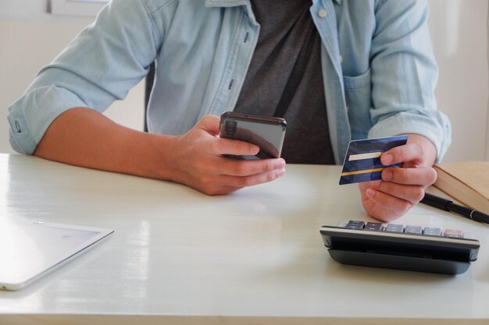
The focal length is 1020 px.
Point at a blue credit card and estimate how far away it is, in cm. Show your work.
Location: (367, 159)
Opposite edges: (340, 179), (407, 136)
Apparent size = √((407 − 340)² + (179 − 136)²) = 80 px
True size ≈ 9.1 cm
Depth = focal length × true size / apparent size = 1020 × 9.1 / 80 = 116.0 cm
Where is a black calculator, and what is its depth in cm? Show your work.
Location: (400, 246)
Opposite edges: (323, 240), (476, 254)
Apparent size = √((476 − 323)² + (254 − 240)²) = 154 px
True size ≈ 15.1 cm
Depth = focal length × true size / apparent size = 1020 × 15.1 / 154 = 100.0 cm
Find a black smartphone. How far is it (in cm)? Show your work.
Location: (255, 132)
Opposite edges: (220, 121), (283, 142)
Apparent size = √((283 − 220)² + (142 − 121)²) = 66 px
True size ≈ 7.8 cm
Depth = focal length × true size / apparent size = 1020 × 7.8 / 66 = 120.5 cm
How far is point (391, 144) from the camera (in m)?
1.184
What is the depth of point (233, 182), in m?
1.265
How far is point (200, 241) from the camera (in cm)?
106.5
